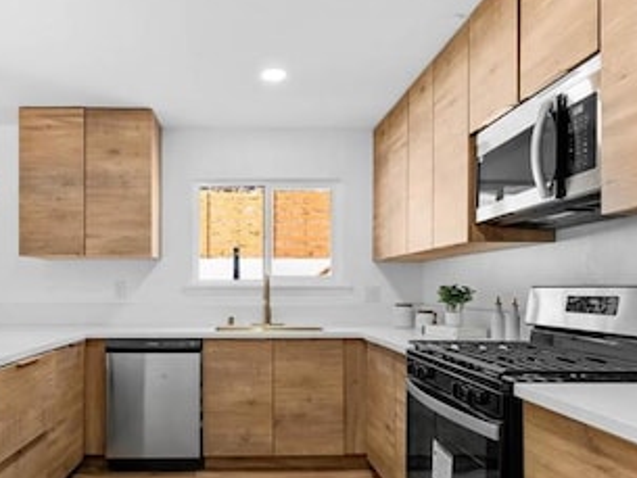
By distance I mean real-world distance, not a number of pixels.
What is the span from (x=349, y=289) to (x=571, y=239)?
2.07 m

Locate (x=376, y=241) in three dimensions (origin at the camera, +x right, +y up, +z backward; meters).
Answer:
(0.39, -0.03, -4.42)

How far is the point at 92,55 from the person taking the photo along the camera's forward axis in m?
3.07

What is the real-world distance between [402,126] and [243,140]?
48.8 inches

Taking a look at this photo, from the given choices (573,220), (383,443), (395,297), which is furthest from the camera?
(395,297)

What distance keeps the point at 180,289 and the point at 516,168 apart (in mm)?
2708

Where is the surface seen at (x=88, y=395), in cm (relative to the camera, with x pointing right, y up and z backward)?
(-141, -96, -354)

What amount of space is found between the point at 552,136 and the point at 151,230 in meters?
2.58

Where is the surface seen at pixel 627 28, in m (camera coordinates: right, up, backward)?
(0.78, 0.53, -1.73)

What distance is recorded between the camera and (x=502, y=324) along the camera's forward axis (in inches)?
118

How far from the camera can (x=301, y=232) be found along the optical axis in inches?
179

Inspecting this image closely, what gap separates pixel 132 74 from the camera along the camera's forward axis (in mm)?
3338

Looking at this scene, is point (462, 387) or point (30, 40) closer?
point (462, 387)

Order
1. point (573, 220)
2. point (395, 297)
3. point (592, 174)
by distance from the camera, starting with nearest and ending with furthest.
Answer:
1. point (592, 174)
2. point (573, 220)
3. point (395, 297)

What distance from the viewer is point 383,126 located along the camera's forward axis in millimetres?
4321

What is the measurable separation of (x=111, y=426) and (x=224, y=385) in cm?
73

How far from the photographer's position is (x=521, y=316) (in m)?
3.02

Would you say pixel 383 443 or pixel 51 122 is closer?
pixel 383 443

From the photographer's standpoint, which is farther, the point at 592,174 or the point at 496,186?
the point at 496,186

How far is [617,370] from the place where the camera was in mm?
1795

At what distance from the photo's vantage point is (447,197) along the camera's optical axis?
2966 mm

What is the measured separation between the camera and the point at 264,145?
4520mm

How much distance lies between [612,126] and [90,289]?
3540 mm
